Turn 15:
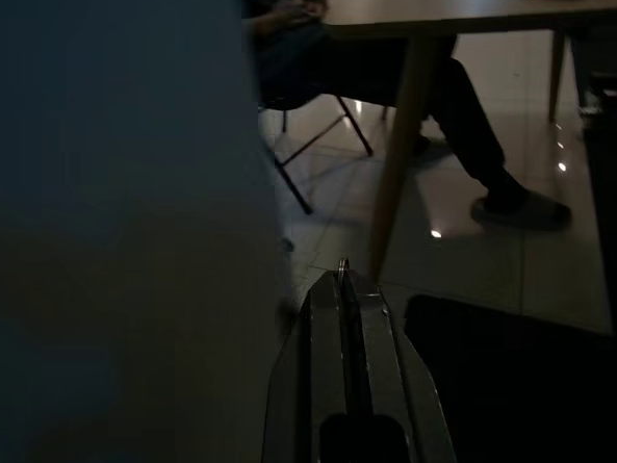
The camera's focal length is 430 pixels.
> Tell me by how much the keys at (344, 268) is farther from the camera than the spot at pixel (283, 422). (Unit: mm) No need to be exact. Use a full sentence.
Taking the spot at pixel (283, 422) as the reference, the keys at (344, 268) are farther away by 39 mm.
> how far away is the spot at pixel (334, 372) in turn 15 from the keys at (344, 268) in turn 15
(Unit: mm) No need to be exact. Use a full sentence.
The straight-line distance between the keys at (344, 268) in turn 15 and the spot at pixel (334, 372) in turn 15 is 36 mm.
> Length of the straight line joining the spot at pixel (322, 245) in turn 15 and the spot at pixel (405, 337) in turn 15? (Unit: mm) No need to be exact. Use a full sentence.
The vector from the spot at pixel (322, 245) in turn 15 to the spot at pixel (405, 337) in turn 15 has a length of 1068 mm.
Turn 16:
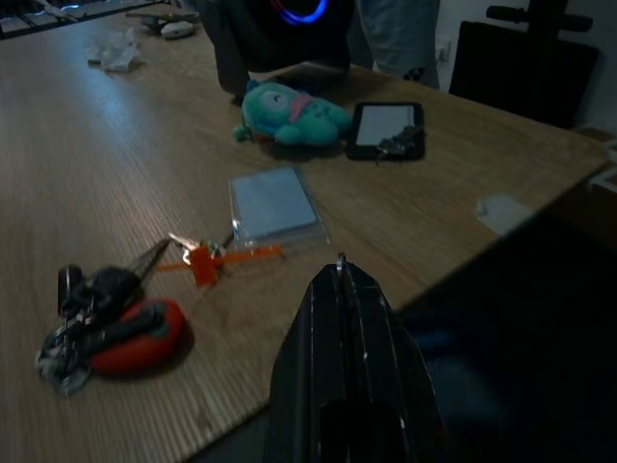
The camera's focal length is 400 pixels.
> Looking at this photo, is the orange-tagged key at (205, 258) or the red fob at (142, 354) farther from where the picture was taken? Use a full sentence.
From the camera's viewpoint, the farther of the orange-tagged key at (205, 258) and the red fob at (142, 354) is the orange-tagged key.
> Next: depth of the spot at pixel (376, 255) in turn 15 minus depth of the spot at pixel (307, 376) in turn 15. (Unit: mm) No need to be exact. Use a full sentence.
Along the optical axis, the spot at pixel (376, 255) in turn 15 lies beyond the spot at pixel (307, 376) in turn 15 by 791 mm.
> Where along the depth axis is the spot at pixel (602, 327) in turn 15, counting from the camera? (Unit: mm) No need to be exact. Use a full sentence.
The spot at pixel (602, 327) in turn 15 lies at roughly 883 mm from the camera.
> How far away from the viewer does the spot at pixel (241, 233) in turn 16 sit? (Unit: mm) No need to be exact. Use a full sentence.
The z-distance from the camera to the spot at pixel (241, 233) in turn 16 is 282 mm.
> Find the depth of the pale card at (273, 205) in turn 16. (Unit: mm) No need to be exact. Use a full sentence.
The estimated depth of the pale card at (273, 205) in turn 16 from the camera is 300 mm.
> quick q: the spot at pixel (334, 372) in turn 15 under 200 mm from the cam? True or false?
True.
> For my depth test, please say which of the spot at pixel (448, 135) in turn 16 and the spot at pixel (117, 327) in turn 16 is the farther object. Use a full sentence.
Measured from the camera, the farther of the spot at pixel (448, 135) in turn 16 and the spot at pixel (117, 327) in turn 16 is the spot at pixel (448, 135) in turn 16.
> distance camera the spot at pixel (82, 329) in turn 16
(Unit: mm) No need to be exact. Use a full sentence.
Judging by eye, the spot at pixel (82, 329) in turn 16 is 214 mm from the camera.
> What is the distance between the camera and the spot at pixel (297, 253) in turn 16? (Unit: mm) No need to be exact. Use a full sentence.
Measured from the camera, the spot at pixel (297, 253) in turn 16 is 257 mm away.
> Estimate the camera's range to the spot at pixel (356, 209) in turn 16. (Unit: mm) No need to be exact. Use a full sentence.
The distance between the lens and the spot at pixel (356, 209) in turn 16 is 288 mm.
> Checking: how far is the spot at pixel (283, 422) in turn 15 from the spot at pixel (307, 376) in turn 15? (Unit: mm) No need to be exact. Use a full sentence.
Between the spot at pixel (283, 422) in turn 15 and the spot at pixel (307, 376) in turn 15, the distance is 9 mm.
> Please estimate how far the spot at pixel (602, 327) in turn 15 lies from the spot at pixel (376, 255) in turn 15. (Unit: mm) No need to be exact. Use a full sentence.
Measured in 3D, the distance from the spot at pixel (602, 327) in turn 15 to the spot at pixel (376, 255) in turn 15 is 509 mm.
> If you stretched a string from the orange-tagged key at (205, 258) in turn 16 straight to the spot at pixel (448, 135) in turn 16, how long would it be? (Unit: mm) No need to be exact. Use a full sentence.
The distance from the orange-tagged key at (205, 258) in turn 16 to the spot at pixel (448, 135) in turn 16 is 241 mm.
